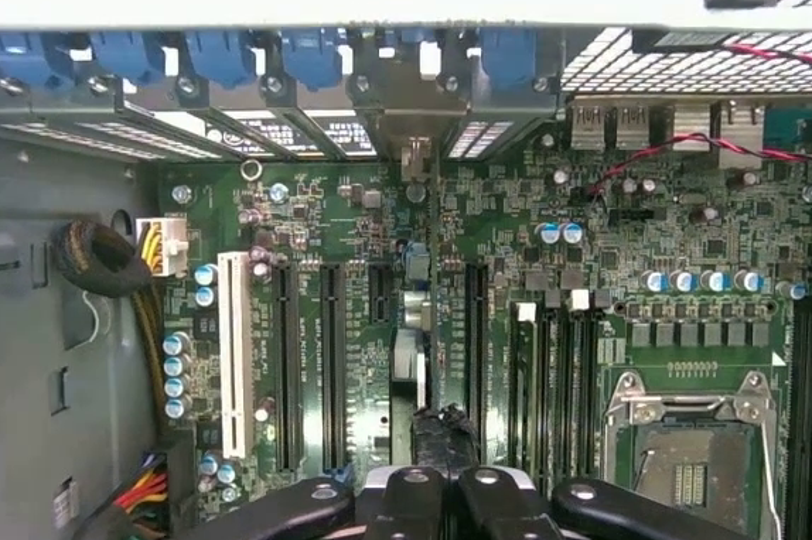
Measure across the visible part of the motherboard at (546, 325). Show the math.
Actual size ≈ 27.4 cm
Opposite edges: (165, 309), (794, 337)
Size in the image = √((794 − 165)² + (337 − 309)²) = 630 px
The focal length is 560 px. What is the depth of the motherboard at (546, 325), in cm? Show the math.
Depth = focal length × actual size / size in the image = 560 × 27.4 / 630 = 24.4 cm
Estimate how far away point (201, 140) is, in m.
0.18
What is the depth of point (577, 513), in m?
0.10
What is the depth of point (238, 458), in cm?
24.3
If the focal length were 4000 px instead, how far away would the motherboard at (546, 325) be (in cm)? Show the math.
Depth = focal length × actual size / size in the image = 4000 × 27.4 / 630 = 174.0 cm
